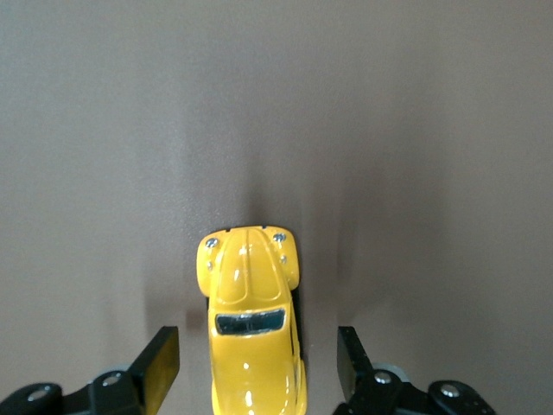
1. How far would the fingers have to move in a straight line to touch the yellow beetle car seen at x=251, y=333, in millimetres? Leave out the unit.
29
